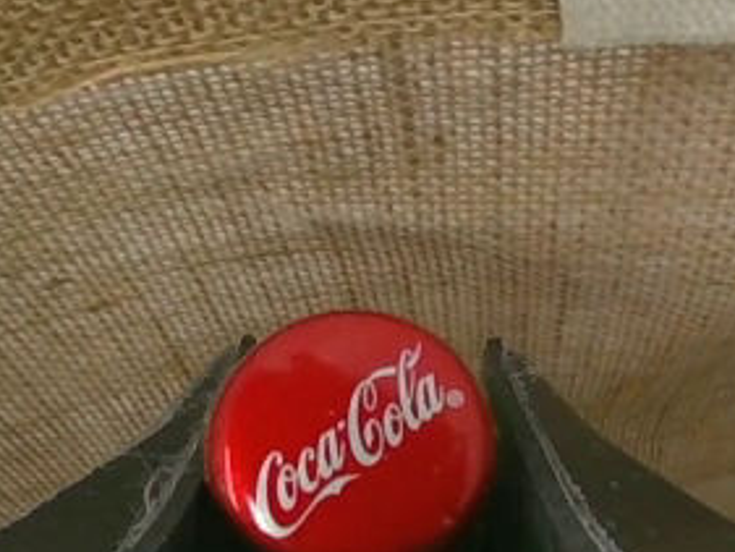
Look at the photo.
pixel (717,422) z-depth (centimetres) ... 27
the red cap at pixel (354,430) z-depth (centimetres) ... 11
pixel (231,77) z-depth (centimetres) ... 14
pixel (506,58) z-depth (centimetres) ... 14
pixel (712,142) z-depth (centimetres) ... 15
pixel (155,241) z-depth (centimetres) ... 18
